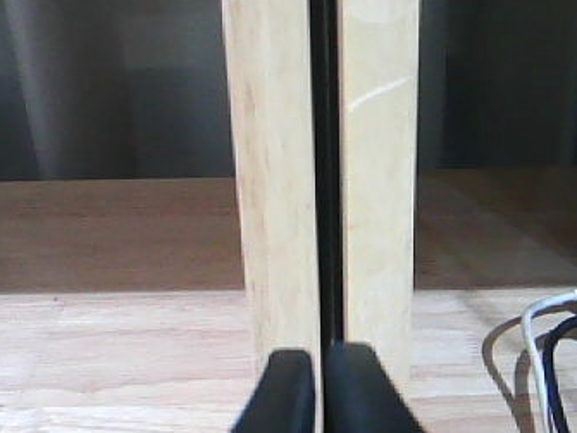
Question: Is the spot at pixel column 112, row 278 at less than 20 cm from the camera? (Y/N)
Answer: N.

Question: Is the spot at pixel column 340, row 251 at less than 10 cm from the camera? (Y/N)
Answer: N.

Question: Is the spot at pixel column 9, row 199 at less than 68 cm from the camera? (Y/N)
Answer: Y.

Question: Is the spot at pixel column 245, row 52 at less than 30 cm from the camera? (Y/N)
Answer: Y.

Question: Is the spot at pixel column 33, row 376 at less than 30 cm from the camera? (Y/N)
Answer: N.

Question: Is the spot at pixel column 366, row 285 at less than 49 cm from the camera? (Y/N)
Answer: Y.

